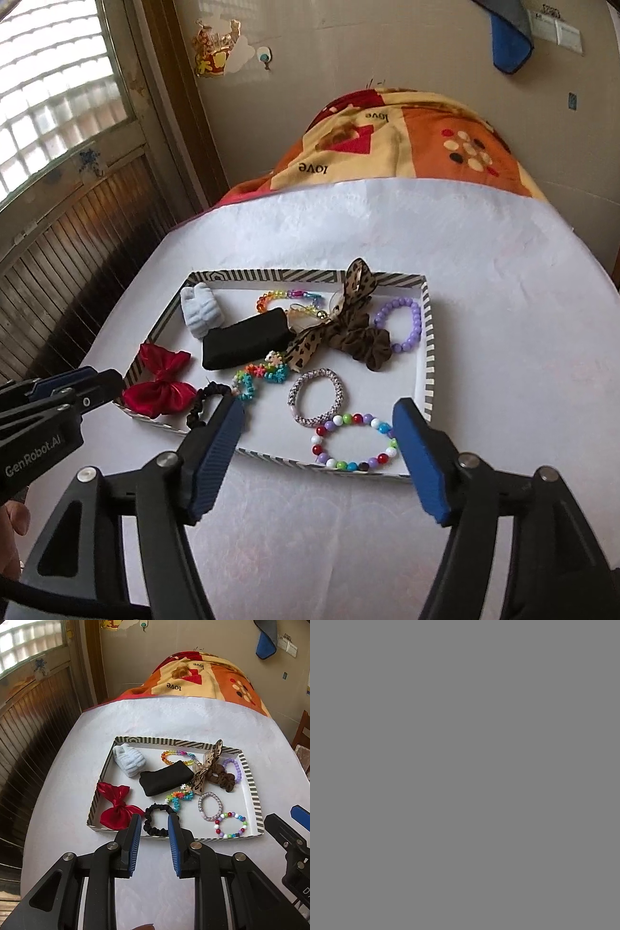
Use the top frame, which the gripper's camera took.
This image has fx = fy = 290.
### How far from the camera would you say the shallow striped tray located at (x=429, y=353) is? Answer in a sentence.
It's roughly 0.260 m from the lens.

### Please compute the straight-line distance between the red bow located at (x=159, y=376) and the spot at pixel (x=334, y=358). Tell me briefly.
0.202 m

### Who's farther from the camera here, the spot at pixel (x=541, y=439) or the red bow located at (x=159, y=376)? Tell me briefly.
Probably the red bow located at (x=159, y=376).

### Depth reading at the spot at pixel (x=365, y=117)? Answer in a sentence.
That's 0.557 m.

